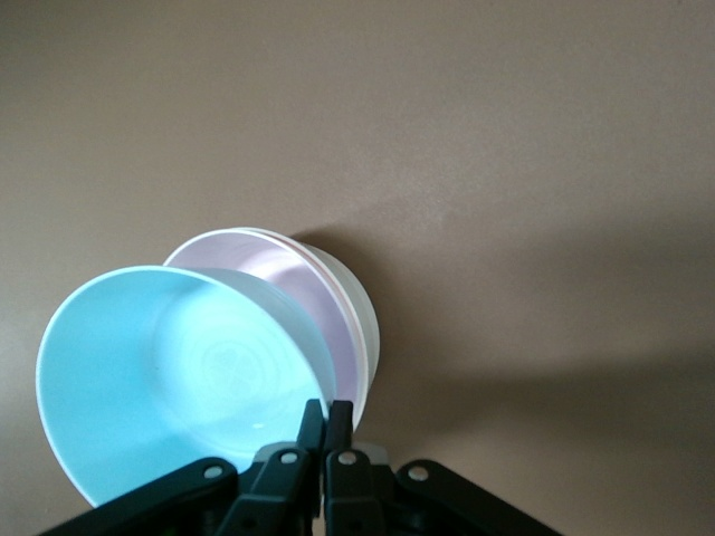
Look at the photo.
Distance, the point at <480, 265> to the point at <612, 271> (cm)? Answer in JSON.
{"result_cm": 5.5}

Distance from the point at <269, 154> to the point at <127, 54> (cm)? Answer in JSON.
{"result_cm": 12.9}

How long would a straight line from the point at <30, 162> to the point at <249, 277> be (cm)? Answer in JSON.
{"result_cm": 27.6}

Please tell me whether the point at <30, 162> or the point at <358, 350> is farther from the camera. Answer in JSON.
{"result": "point at <30, 162>"}

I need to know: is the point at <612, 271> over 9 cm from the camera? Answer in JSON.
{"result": true}

